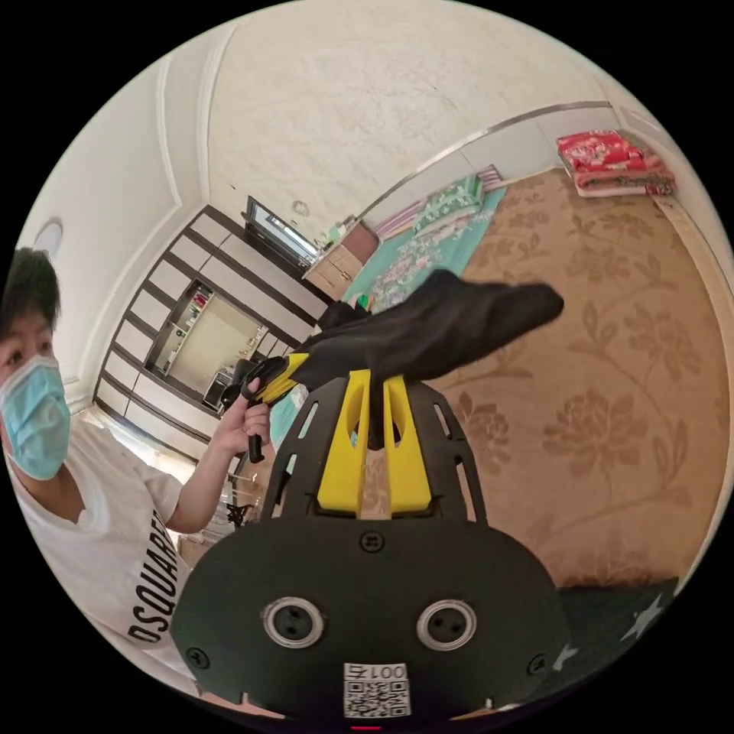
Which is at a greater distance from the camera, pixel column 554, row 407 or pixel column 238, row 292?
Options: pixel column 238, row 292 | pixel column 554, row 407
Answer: pixel column 238, row 292
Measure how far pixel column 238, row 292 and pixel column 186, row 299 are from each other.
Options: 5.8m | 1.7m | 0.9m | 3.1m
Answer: 0.9m
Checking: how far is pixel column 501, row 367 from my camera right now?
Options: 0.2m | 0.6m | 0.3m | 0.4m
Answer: 0.4m
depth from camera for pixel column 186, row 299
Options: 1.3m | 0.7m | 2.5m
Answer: 2.5m
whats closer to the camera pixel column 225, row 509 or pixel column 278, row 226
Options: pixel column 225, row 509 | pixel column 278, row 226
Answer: pixel column 225, row 509
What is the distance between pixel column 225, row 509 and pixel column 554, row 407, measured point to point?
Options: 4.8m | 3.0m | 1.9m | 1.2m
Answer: 3.0m
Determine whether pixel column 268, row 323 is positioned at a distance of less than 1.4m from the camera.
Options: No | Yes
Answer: No
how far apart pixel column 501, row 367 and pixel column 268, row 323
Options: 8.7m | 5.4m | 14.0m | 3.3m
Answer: 3.3m
